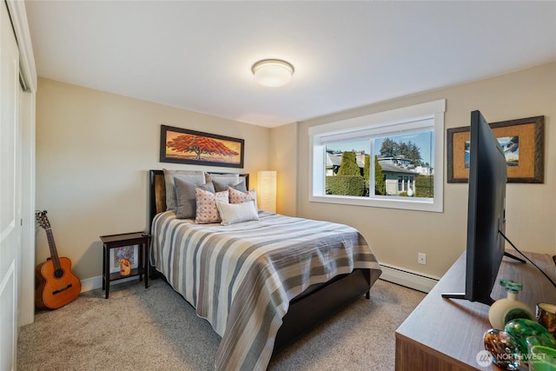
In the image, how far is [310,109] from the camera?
3262mm

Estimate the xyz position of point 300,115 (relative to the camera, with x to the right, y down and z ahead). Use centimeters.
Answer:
(33, -105, 352)

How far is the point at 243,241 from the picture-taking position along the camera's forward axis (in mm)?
1718

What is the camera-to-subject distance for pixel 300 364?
60.7 inches

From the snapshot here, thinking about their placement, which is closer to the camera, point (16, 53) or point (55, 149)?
point (16, 53)

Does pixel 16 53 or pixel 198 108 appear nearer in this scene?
pixel 16 53

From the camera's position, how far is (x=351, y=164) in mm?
3482

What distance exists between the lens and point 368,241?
3053mm

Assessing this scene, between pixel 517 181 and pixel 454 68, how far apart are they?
1119 millimetres

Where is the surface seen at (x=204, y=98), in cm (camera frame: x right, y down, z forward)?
(-89, -105, 285)

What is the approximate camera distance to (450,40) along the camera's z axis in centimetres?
167

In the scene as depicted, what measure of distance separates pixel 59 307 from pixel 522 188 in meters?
4.27

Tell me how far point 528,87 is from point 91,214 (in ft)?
14.4

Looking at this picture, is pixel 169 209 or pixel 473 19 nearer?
pixel 473 19

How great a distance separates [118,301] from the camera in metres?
2.31

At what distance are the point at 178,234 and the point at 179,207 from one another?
514 millimetres

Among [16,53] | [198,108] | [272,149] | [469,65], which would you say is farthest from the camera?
[272,149]

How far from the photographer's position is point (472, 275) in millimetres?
783

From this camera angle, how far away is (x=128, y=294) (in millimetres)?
2451

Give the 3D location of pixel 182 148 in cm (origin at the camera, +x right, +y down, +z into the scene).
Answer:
(-131, -51, 324)

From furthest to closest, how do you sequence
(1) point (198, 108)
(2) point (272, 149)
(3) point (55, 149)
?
(2) point (272, 149) > (1) point (198, 108) > (3) point (55, 149)

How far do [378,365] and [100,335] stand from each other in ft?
6.65

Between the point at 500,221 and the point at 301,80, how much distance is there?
1903 mm
